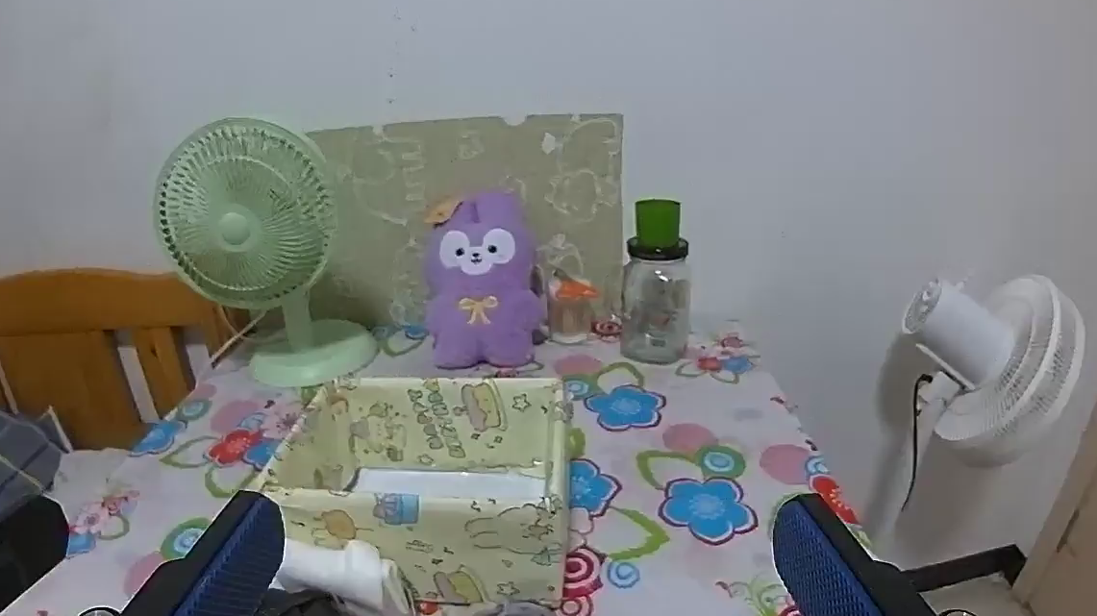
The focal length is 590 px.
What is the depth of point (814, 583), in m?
0.088
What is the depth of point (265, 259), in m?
0.586
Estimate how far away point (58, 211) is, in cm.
78.8
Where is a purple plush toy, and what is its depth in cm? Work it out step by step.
Location: (481, 254)
Edge pixels: (426, 281), (530, 277)
Span in pixels = √((530 - 426)² + (281 - 277)²) = 104 px
Real span ≈ 12.8 cm
Depth = focal length · real span / span in pixels = 590 · 12.8 / 104 = 72.6 cm
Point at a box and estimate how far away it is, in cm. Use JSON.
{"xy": [460, 544], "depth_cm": 34.5}
